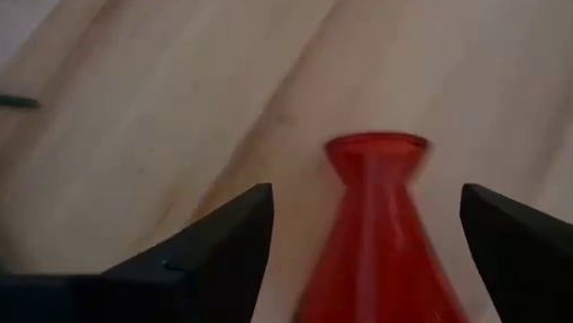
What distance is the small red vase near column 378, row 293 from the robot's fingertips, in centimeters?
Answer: 7.3
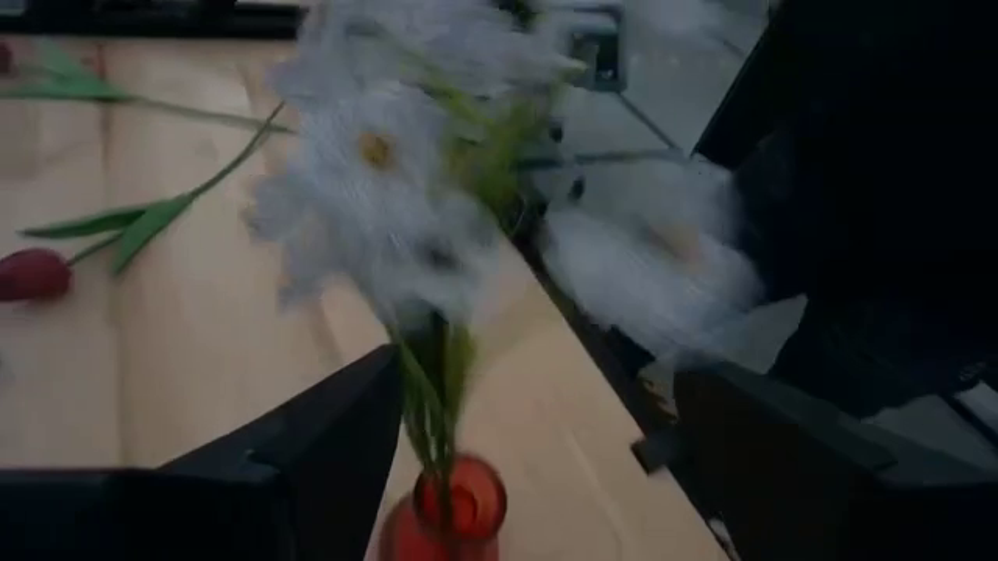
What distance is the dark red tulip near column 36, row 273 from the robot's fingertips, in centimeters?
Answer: 41.4
